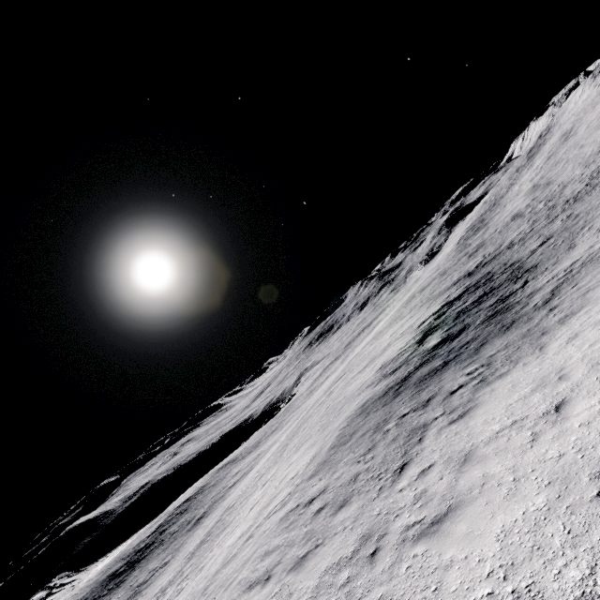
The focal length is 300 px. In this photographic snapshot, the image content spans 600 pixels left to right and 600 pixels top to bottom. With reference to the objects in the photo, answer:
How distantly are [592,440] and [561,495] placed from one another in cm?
119

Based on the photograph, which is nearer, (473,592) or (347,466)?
(473,592)

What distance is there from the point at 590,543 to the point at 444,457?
422 centimetres

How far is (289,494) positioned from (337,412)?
7.62 metres

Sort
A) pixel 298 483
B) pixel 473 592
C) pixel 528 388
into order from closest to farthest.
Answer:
pixel 473 592 → pixel 528 388 → pixel 298 483

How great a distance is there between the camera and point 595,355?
6926mm

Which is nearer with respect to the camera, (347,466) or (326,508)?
(326,508)

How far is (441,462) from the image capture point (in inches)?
288

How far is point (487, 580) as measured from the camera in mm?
3848

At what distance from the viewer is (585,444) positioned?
4758 millimetres

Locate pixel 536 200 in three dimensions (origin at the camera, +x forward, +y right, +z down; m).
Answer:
(42.53, 33.56, -14.15)

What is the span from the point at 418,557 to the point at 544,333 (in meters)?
9.13

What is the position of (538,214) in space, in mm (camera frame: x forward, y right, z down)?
(34125, 27140, -9758)

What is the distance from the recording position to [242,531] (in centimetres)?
1588

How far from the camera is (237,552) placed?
12.9 meters

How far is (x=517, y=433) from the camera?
6340 millimetres

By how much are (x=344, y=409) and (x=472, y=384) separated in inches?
407

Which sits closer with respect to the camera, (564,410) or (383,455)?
(564,410)

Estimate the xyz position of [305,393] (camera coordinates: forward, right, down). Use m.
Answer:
(74.19, 1.28, 23.07)

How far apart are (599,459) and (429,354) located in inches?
515

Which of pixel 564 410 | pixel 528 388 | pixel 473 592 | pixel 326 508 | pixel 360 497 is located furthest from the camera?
pixel 326 508

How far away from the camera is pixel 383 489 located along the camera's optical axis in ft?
26.2

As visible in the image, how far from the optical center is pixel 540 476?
15.8 ft
